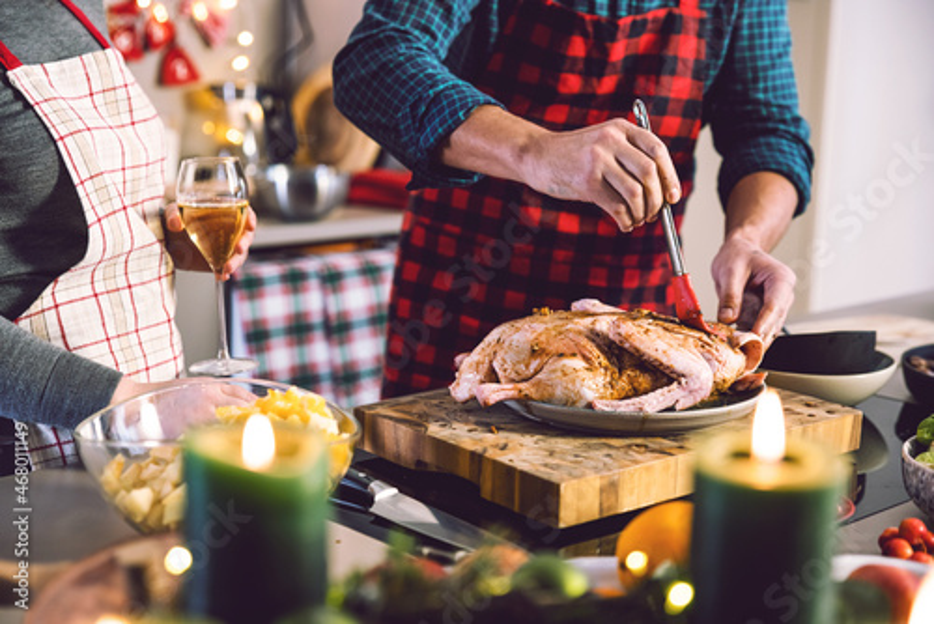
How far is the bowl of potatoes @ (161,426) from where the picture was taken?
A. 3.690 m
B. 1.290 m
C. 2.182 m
B.
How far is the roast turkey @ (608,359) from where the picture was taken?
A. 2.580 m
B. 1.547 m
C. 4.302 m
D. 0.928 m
B.
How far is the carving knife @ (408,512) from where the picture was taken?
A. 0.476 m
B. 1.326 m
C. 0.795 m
B.
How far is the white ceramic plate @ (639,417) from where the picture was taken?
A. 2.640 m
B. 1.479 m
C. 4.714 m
B.
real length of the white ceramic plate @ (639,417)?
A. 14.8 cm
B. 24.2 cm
B.
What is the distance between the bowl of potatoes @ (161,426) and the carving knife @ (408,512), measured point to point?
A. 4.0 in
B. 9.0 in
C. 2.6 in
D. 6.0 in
B.
